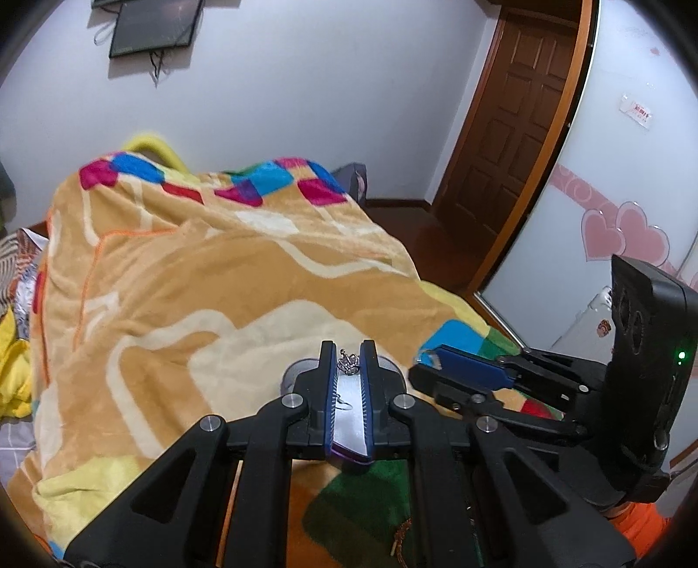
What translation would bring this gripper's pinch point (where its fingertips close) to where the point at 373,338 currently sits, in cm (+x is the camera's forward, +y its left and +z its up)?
(14.7, -2.5, -2.5)

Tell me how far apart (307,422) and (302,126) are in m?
1.51

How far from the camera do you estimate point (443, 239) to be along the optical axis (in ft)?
6.25

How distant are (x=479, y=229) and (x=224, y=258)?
1.92 metres

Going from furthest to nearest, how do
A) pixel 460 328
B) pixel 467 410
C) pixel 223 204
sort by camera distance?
pixel 223 204
pixel 460 328
pixel 467 410

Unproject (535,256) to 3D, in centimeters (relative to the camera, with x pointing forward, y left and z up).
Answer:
(97.3, -81.2, 11.0)

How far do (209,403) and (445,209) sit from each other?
218.4cm

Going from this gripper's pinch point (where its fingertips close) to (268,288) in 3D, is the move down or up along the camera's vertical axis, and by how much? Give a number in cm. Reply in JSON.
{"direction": "up", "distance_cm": 2.8}

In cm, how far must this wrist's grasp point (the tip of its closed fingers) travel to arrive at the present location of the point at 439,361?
7.3

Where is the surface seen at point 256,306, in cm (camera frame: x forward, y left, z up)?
(26.1, 9.5, -2.5)

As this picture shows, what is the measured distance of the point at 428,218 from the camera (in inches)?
83.41

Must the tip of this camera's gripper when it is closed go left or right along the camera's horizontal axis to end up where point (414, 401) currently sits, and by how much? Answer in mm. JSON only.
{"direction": "right", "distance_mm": 21}

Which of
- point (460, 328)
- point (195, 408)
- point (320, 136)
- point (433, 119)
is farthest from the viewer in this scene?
point (433, 119)

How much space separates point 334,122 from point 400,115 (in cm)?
49.0

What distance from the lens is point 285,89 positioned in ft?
3.50

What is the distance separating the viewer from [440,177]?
201.0 cm

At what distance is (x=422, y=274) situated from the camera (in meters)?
1.49

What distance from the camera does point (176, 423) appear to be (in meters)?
0.16

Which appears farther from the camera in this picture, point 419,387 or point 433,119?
point 433,119

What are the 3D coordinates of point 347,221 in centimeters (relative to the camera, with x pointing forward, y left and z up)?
(63.6, 0.5, 14.5)

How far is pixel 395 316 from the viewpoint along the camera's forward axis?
0.30 m

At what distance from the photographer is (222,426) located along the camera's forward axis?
6.4cm

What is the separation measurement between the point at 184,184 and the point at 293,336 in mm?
515

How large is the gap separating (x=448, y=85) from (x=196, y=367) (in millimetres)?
2131

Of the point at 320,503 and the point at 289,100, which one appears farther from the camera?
the point at 289,100

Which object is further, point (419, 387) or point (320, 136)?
point (320, 136)

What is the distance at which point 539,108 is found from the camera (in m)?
1.14
